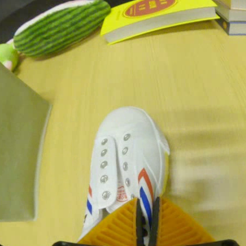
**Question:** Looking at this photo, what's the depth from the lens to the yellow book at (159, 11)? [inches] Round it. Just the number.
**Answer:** 12

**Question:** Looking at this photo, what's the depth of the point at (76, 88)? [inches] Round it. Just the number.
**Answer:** 13

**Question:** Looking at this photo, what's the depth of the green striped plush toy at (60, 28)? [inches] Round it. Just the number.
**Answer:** 14

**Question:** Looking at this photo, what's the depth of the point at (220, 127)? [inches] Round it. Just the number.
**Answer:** 8

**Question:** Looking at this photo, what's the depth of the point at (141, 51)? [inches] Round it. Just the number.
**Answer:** 13

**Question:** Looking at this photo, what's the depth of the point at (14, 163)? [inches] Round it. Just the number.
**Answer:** 9

